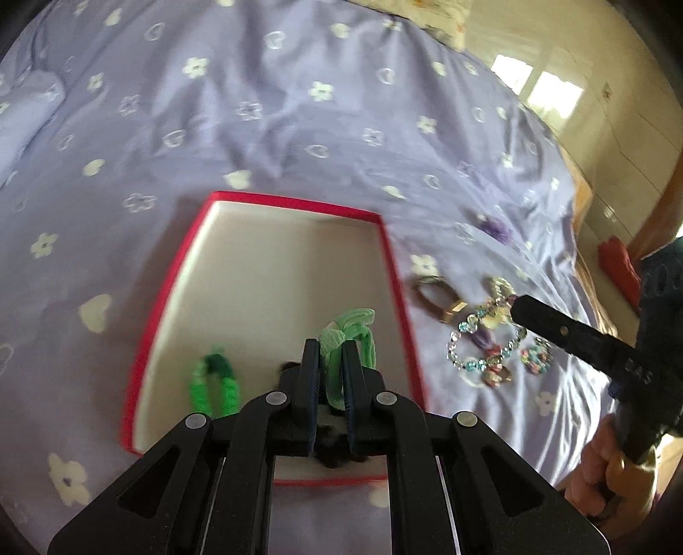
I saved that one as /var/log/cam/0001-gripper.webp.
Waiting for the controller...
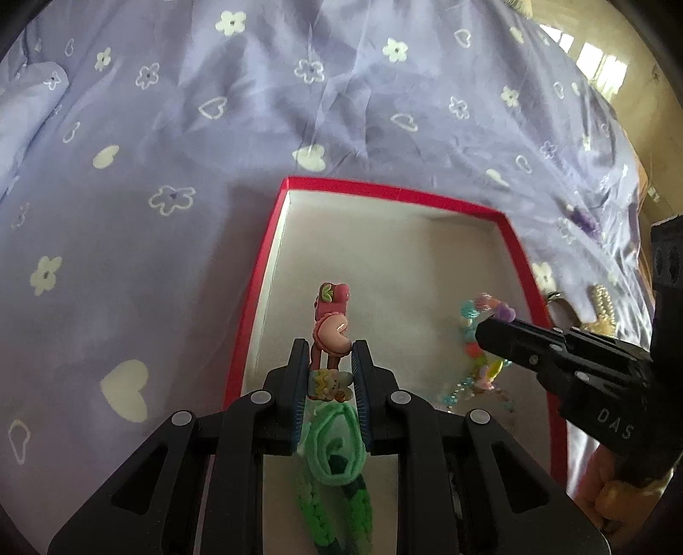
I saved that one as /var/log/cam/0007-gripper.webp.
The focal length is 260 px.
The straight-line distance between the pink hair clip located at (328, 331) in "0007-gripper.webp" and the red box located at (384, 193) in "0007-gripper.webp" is one hundred forty-four millimetres.
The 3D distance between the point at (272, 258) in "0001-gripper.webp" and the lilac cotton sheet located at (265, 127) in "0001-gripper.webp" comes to two hundred seventy-two millimetres.
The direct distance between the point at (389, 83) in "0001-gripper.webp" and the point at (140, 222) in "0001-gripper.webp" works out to five hundred eighteen millimetres.
